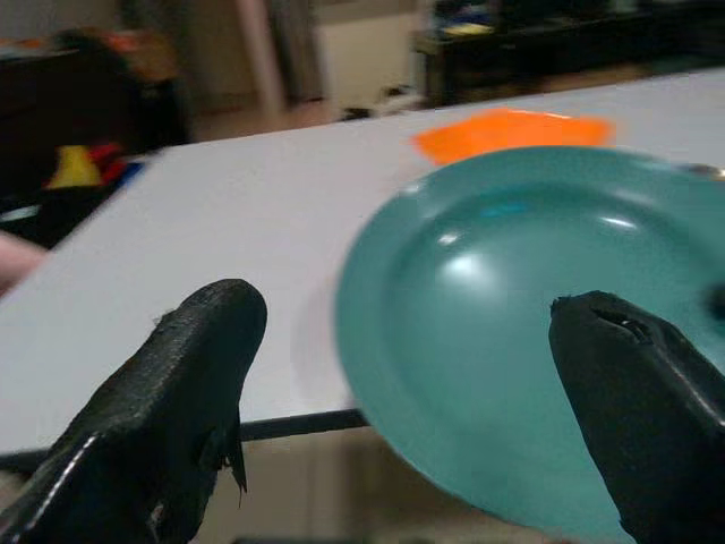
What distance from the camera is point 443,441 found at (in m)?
0.17

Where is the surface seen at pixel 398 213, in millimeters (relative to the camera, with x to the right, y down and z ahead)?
(20, -37, 270)

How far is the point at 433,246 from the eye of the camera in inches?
10.66

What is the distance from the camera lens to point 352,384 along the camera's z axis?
0.645ft

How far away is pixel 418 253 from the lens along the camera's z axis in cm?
26.5

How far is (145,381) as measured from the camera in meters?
0.06

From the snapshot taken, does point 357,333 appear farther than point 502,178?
No

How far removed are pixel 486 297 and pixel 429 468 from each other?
4.40 inches

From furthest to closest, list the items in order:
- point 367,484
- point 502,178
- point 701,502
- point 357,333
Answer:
point 367,484 → point 502,178 → point 357,333 → point 701,502

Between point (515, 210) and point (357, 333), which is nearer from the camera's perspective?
point (357, 333)

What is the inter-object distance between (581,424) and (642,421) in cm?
1.9

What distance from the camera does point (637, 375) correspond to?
7.1 cm

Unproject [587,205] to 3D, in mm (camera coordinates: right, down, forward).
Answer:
(133, -42, 272)

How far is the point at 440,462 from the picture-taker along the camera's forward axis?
16.0 centimetres

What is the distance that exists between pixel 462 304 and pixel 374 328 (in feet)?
0.17

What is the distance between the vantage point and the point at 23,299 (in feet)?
1.35

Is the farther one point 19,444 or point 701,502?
point 19,444

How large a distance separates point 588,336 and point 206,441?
70 millimetres

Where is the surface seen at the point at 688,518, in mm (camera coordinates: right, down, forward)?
(44, 33, 62)

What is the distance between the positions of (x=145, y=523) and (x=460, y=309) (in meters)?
0.20

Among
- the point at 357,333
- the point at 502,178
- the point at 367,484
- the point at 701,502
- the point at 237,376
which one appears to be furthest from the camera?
the point at 367,484

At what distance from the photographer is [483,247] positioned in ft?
0.89
